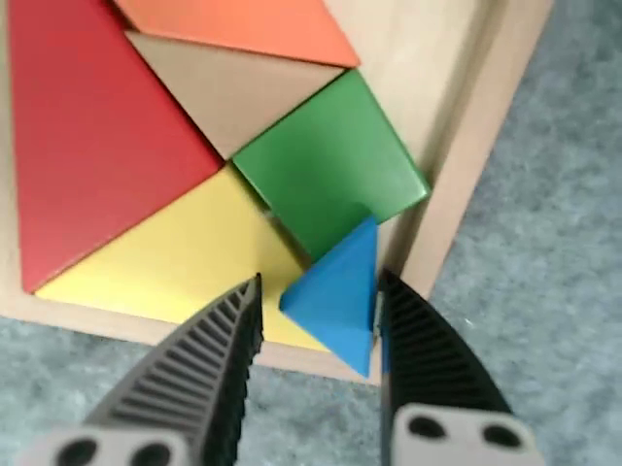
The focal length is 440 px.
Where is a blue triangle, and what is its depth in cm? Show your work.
Location: (335, 292)
Edge pixels: (283, 292), (374, 298)
Size in the image = √((374 - 283)² + (298 - 292)²) = 91 px
Actual size ≈ 2.2 cm
Distance from the camera = focal length · actual size / size in the image = 440 · 2.2 / 91 = 10.6 cm
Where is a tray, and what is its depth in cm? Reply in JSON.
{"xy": [466, 165], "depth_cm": 9.9}
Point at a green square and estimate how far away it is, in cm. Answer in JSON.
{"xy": [325, 161], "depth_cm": 9.7}
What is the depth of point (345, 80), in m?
0.090
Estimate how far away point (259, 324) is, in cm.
11.4
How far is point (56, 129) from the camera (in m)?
0.094
